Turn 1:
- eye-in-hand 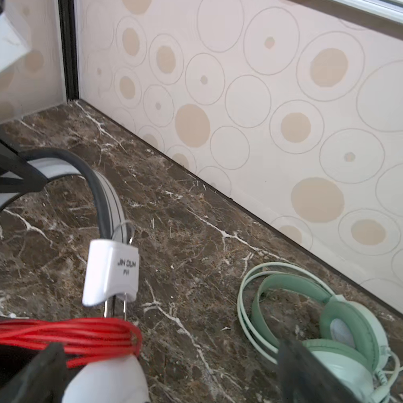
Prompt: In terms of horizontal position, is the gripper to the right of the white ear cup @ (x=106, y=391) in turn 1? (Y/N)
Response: Y

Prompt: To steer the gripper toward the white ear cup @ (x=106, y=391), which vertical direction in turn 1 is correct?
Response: down

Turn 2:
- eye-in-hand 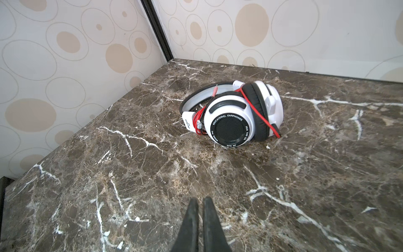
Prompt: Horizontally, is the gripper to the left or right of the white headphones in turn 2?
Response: left

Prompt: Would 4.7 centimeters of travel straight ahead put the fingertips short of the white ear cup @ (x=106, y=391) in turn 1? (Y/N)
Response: N

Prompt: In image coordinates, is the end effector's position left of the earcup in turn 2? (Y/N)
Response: Y

